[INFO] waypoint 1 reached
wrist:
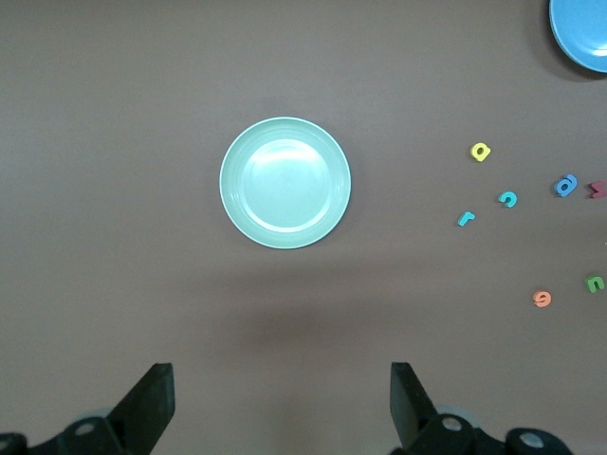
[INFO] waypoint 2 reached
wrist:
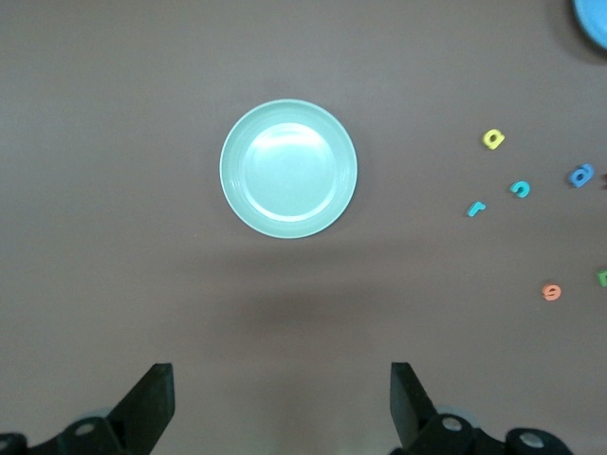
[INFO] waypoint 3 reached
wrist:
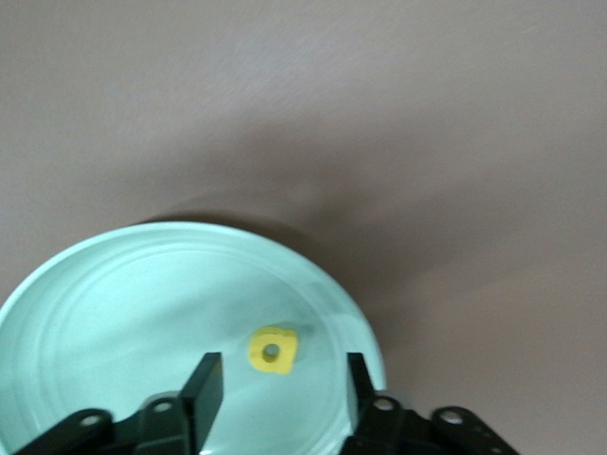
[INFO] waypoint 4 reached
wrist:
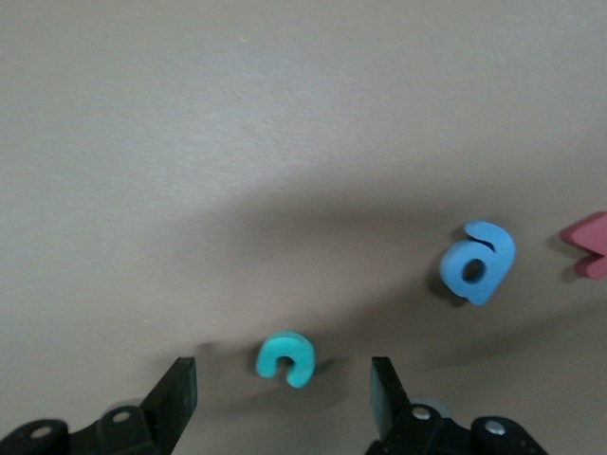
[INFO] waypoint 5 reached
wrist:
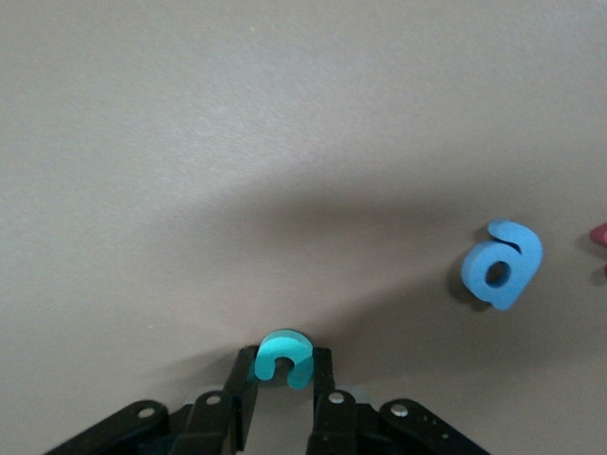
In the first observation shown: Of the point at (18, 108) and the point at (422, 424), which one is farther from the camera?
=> the point at (18, 108)
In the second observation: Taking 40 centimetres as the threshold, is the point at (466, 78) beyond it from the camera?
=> yes
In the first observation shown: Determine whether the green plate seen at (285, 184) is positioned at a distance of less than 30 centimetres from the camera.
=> no
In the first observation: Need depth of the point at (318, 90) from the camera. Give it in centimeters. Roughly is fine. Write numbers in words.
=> fifty-six centimetres
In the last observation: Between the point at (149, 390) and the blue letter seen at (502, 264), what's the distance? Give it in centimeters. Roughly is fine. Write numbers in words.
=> sixteen centimetres
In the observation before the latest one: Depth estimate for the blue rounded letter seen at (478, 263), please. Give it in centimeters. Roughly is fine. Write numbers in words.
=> sixteen centimetres
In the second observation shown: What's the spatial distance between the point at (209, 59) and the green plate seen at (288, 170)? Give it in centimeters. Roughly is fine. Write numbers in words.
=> nineteen centimetres
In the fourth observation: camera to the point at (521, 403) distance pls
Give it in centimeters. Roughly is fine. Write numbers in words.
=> seventeen centimetres
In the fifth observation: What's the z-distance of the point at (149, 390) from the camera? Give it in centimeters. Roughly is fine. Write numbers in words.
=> sixteen centimetres
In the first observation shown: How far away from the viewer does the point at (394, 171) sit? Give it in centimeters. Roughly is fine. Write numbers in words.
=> fifty-seven centimetres
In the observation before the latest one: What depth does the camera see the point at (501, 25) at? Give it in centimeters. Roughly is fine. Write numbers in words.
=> fifteen centimetres
